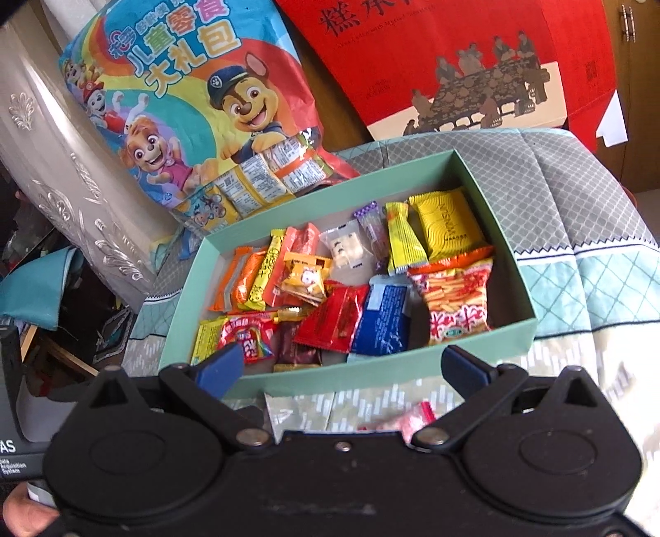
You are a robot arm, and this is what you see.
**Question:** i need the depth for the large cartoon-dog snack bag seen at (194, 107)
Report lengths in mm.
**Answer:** 390 millimetres.

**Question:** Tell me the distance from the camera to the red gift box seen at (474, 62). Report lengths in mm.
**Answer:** 344 millimetres.

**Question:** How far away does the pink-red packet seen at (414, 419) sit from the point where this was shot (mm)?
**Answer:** 218 millimetres.

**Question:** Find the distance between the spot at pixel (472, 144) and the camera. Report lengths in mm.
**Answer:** 391 millimetres.

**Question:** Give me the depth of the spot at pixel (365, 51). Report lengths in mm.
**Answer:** 351 millimetres.

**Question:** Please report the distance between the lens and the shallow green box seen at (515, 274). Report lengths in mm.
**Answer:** 212 millimetres.

